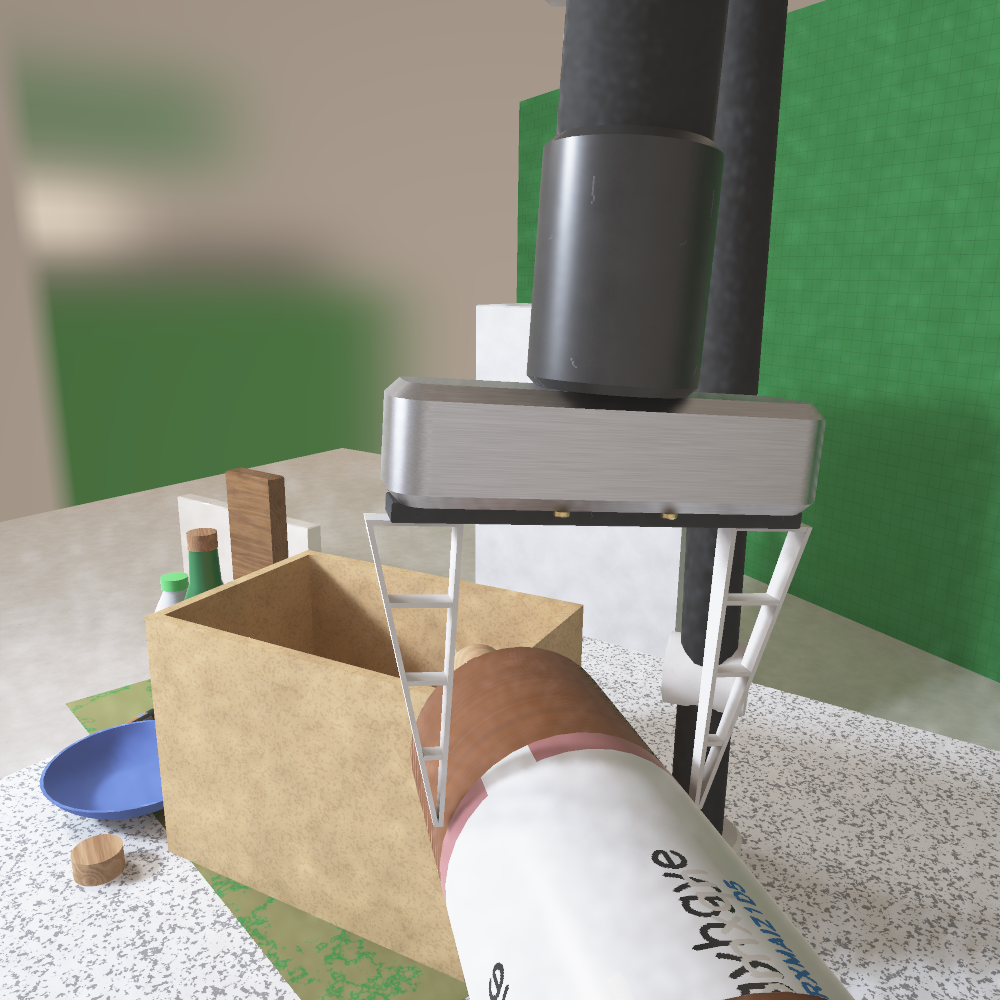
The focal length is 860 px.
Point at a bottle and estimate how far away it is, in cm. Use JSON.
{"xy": [589, 853], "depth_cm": 22.5}
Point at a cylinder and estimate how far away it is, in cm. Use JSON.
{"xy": [97, 860], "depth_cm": 71.1}
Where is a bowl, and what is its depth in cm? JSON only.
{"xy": [107, 774], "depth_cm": 86.1}
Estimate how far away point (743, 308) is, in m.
0.572
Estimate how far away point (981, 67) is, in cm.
295.3
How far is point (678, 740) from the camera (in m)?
0.706
